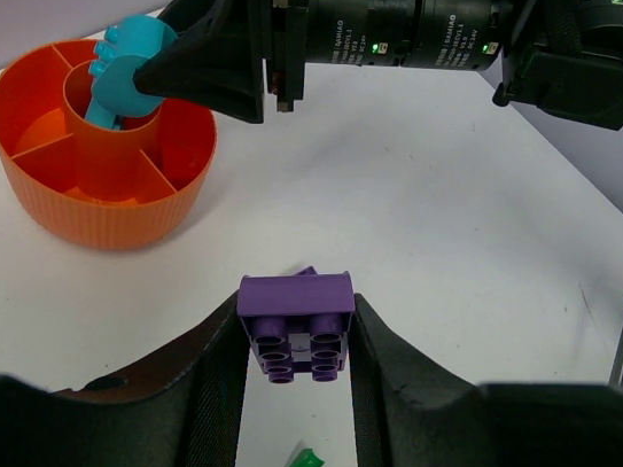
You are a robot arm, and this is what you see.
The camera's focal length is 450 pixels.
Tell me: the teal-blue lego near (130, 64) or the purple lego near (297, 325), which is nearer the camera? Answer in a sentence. Of the purple lego near (297, 325) and the teal-blue lego near (130, 64), the one nearer the lens is the purple lego.
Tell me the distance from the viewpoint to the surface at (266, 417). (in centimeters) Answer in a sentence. From the lens, the surface at (266, 417) is about 36.7 cm away.
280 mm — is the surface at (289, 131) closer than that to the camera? Nope
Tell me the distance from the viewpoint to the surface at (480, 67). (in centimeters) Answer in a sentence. The camera sees the surface at (480, 67) at a depth of 24.9 cm.
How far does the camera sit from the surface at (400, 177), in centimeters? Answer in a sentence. In camera coordinates, the surface at (400, 177) has a depth of 55.3 cm.
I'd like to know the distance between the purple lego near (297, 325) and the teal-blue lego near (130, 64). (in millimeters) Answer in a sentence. The real-world distance between the purple lego near (297, 325) and the teal-blue lego near (130, 64) is approximately 213 mm.
